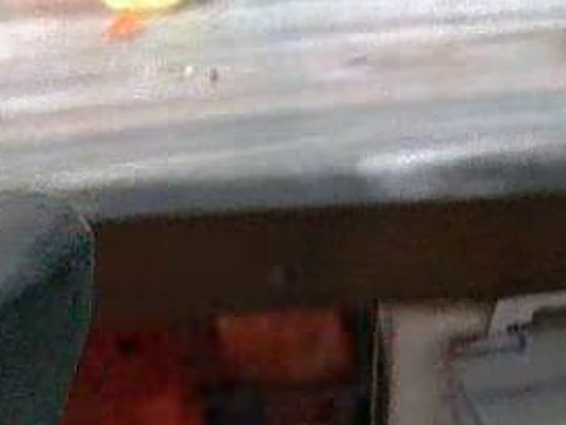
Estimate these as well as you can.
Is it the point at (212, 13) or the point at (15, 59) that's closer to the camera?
the point at (15, 59)
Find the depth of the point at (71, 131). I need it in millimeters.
371 mm
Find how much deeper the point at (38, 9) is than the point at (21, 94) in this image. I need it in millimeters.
134 mm
